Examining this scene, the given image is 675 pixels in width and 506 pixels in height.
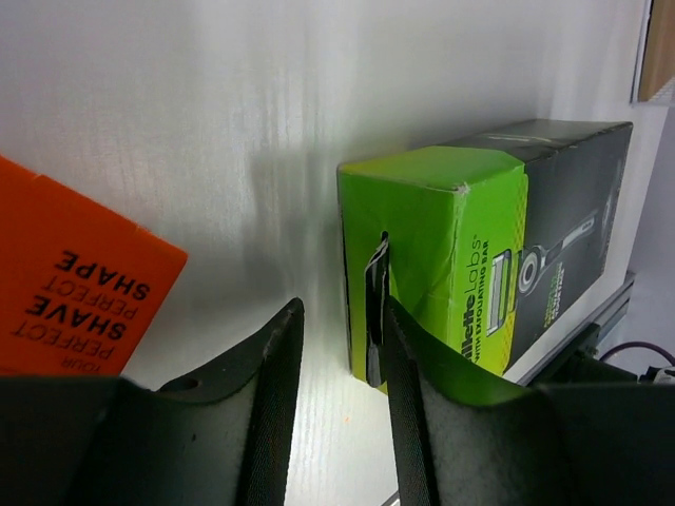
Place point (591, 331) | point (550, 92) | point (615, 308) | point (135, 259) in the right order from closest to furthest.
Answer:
point (135, 259)
point (550, 92)
point (591, 331)
point (615, 308)

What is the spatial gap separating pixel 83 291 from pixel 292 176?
78 mm

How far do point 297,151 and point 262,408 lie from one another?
3.71 inches

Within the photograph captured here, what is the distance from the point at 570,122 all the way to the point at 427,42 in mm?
112

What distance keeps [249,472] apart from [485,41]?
21.9 centimetres

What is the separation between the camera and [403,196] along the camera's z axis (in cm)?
13.6

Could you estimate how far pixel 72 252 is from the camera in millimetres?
82

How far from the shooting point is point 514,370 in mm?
363

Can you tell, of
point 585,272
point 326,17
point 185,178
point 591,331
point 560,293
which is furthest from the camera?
point 591,331

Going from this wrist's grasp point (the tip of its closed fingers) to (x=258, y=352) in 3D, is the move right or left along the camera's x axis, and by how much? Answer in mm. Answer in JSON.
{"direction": "left", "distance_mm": 18}

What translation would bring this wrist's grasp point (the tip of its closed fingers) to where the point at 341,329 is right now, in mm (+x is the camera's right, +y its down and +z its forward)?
(1, 15, 34)

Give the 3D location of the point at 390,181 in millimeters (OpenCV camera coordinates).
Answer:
(16, -24, 138)

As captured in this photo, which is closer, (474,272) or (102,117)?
(102,117)

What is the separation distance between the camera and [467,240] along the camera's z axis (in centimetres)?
13.5

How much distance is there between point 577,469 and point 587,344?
21.47 inches

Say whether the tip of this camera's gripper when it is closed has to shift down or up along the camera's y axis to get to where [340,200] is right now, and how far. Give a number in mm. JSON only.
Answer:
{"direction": "up", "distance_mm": 39}

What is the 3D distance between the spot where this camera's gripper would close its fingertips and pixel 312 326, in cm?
2.6

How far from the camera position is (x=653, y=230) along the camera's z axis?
62.9cm

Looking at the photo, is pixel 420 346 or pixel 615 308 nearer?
pixel 420 346

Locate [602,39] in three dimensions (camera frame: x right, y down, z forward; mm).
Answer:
(202, -168, 318)

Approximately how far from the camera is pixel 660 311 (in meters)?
0.651

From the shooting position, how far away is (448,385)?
75mm

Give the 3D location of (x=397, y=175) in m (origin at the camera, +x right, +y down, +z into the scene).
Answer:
(0.018, -0.027, 0.140)

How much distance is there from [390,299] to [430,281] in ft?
0.050

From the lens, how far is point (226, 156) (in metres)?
0.126

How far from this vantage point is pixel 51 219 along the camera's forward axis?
0.079m

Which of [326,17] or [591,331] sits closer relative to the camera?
[326,17]
